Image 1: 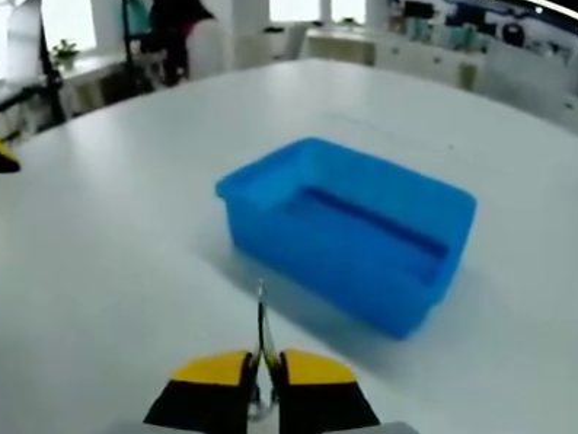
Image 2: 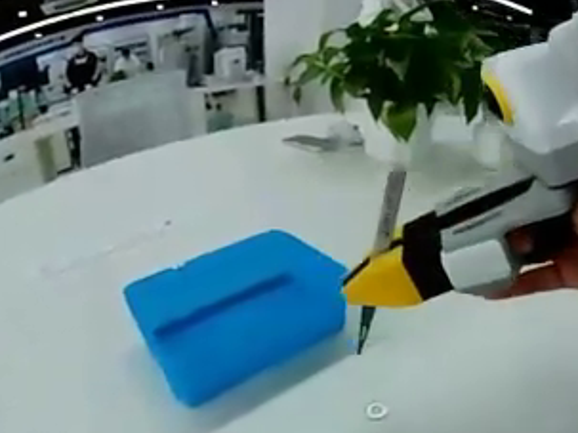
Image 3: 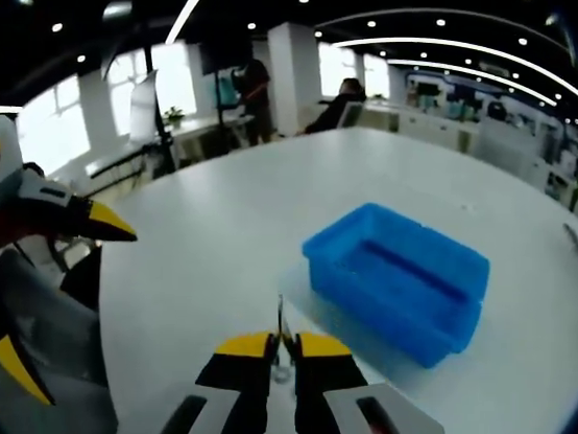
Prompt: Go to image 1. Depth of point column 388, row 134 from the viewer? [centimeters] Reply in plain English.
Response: Point column 388, row 134 lies at roughly 45.0 cm from the camera.

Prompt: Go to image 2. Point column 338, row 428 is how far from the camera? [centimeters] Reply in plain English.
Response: Measured from the camera, point column 338, row 428 is 24.5 cm away.

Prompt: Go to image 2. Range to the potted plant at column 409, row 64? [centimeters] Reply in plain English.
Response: The range from the camera to the potted plant at column 409, row 64 is 63.1 cm.

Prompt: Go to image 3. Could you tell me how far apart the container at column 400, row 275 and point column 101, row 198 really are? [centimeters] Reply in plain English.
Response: The container at column 400, row 275 and point column 101, row 198 are 416.2 cm apart.

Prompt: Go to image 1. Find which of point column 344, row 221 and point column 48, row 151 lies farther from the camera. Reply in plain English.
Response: Of the pair point column 344, row 221 and point column 48, row 151, the one farther out is point column 48, row 151.

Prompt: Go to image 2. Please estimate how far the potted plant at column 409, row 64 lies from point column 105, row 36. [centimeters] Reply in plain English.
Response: Taking depth into account, the potted plant at column 409, row 64 and point column 105, row 36 are 525.9 cm apart.

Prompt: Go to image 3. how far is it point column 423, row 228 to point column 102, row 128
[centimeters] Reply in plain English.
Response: A string stretched from point column 423, row 228 to point column 102, row 128 would measure 442.7 cm.

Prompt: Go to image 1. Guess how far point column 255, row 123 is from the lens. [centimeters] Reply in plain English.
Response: The range from the camera to point column 255, row 123 is 48.5 cm.

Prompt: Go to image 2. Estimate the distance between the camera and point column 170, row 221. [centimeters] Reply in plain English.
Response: The camera's distance to point column 170, row 221 comes out to 59.0 cm.

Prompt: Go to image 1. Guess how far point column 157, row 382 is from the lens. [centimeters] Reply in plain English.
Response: Relative to the camera, point column 157, row 382 sits at a depth of 15.0 cm.

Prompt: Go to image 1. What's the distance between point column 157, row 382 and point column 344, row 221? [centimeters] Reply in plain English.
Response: The distance separating point column 157, row 382 and point column 344, row 221 is roughly 19.5 cm.

